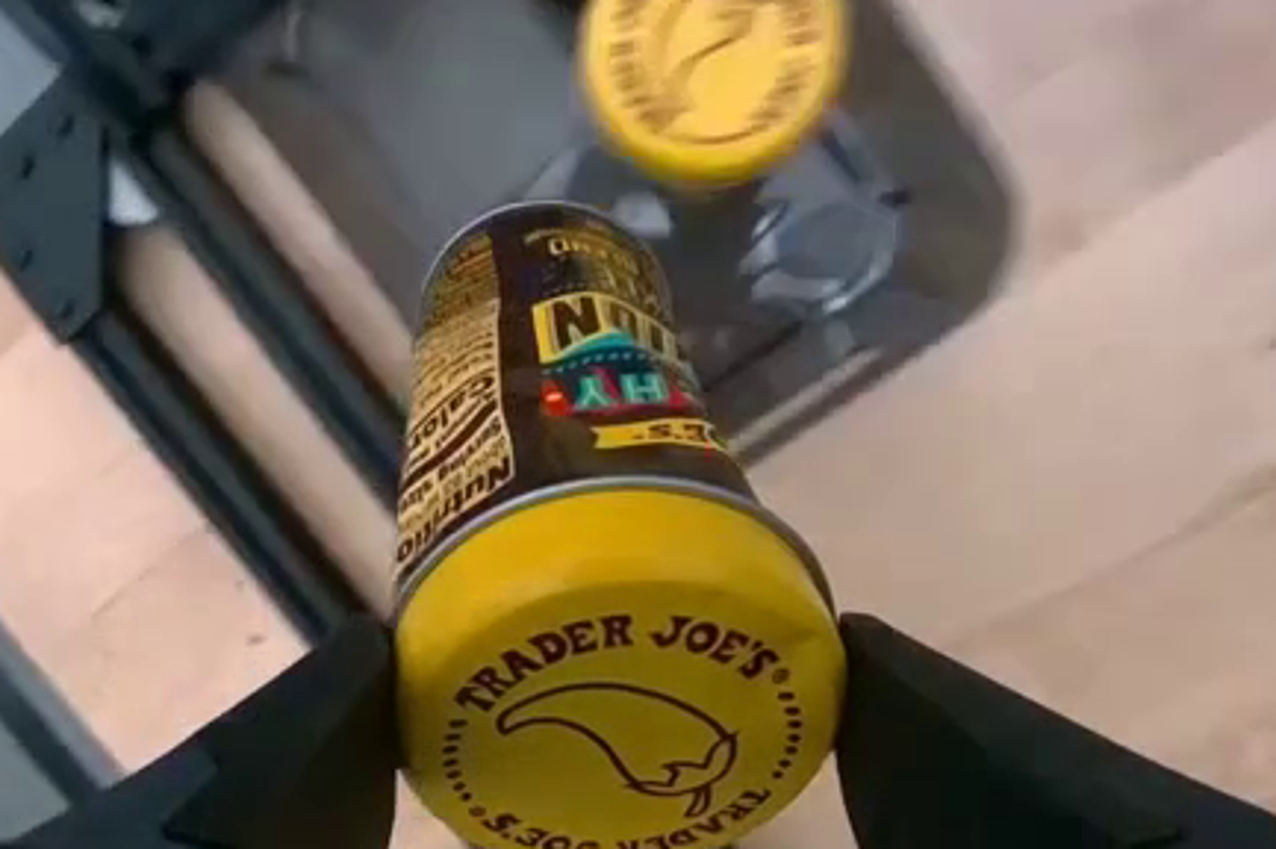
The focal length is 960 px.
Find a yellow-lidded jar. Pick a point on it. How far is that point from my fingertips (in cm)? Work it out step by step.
Where the fingertips would meet: at (612, 675), depth: about 11.0 cm
Yellow-lidded jar: at (587, 529), depth: about 8.5 cm
Ahead = object depth - fingertip depth = 8.5 - 11.0 = -2.5 cm
Right of the fingertips: about -0.4 cm
Down from the fingertips: about -1.7 cm
Total distance = sqrt(ahead^2 + right^2 + down^2) = sqrt((-2.5)^2 + (-0.4)^2 + (-1.7)^2) = 3.0 cm
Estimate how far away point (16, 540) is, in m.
0.363
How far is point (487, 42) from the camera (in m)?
0.292
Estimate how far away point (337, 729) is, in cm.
7.7
